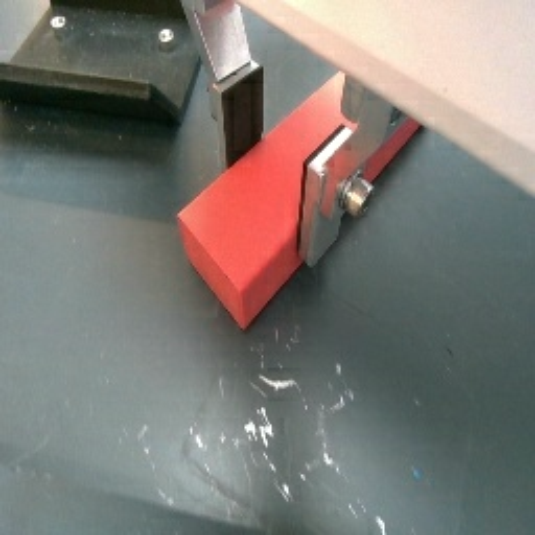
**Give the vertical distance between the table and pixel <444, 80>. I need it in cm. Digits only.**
9.7

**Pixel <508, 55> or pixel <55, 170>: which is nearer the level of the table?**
pixel <55, 170>

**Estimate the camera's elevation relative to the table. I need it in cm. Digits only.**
13.1

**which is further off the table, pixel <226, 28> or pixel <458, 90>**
pixel <458, 90>

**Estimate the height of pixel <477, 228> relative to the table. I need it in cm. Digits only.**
0.0

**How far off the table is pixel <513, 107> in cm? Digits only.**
9.8

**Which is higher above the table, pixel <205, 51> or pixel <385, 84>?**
pixel <385, 84>

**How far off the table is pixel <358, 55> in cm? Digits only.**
9.4

